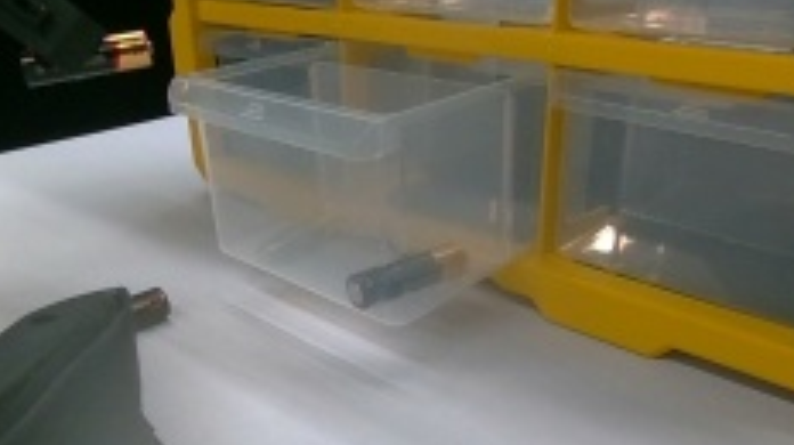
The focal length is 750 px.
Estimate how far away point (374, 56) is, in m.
0.355
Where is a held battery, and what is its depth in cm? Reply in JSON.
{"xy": [118, 49], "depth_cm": 29.8}
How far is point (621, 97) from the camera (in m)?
0.270
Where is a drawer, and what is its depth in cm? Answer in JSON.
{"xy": [357, 172], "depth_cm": 25.4}
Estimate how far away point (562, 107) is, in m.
0.284
